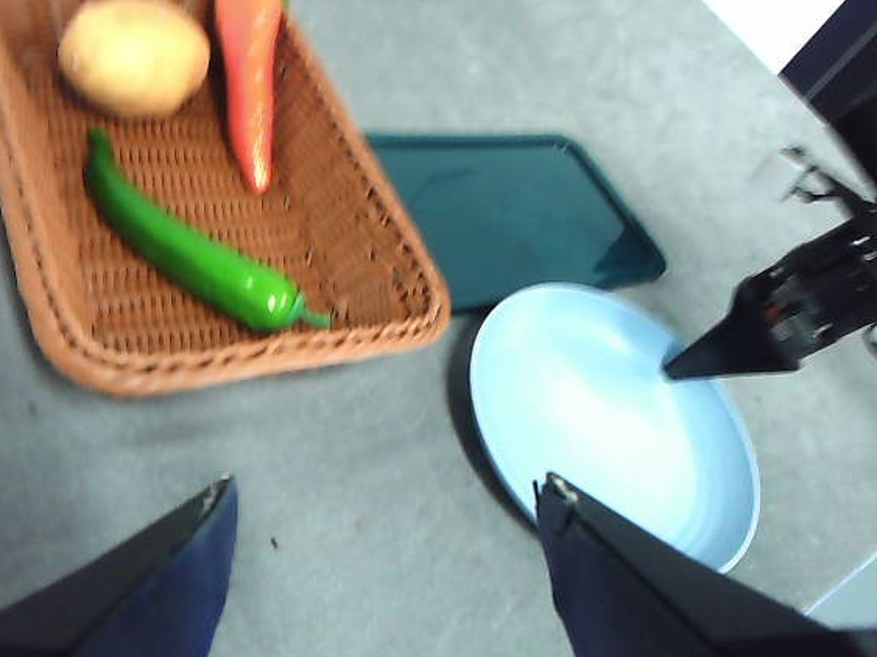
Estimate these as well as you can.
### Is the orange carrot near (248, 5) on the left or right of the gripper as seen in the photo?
Left

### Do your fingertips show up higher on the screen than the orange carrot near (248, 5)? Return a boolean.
False

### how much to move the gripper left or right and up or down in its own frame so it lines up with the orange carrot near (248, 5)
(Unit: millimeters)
Left: 86 millimeters and up: 119 millimeters

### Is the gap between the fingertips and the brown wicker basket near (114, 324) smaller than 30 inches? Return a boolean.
True

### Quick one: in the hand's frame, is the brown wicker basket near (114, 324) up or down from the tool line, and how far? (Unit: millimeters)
Down: 34 millimeters

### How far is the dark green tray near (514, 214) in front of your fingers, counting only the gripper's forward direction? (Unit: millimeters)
About 434 millimeters

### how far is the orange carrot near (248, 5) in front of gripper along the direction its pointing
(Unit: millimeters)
About 367 millimeters

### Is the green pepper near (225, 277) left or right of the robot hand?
Left

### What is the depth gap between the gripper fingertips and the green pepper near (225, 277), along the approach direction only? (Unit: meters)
About 0.231 meters

